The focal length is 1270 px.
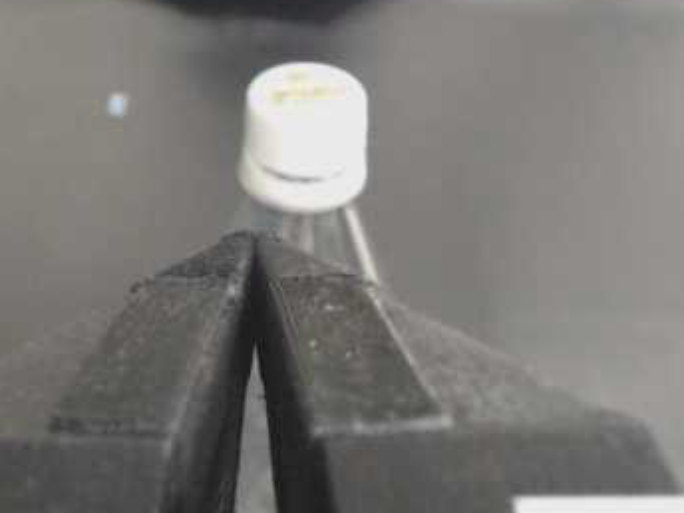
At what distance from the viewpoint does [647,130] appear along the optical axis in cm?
61.8

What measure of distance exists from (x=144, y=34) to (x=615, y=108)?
246mm

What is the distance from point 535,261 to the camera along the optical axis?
527 mm

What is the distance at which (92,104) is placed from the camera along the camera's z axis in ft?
1.994

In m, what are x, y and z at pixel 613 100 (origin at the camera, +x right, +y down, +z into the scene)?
(0.135, -0.078, 0.638)

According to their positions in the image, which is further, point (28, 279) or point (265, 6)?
point (265, 6)

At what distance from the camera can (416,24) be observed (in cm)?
69.2

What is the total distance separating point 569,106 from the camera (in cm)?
63.2

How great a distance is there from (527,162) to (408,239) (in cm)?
8.7

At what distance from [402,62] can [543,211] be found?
14.0 centimetres

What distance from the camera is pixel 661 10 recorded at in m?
0.723

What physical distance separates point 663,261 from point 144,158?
231mm

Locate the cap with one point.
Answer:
[303,130]

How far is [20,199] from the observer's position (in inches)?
21.32

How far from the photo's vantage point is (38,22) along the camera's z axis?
2.201 ft

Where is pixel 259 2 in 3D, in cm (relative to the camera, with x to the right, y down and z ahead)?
(-4.6, -14.2, 70.4)
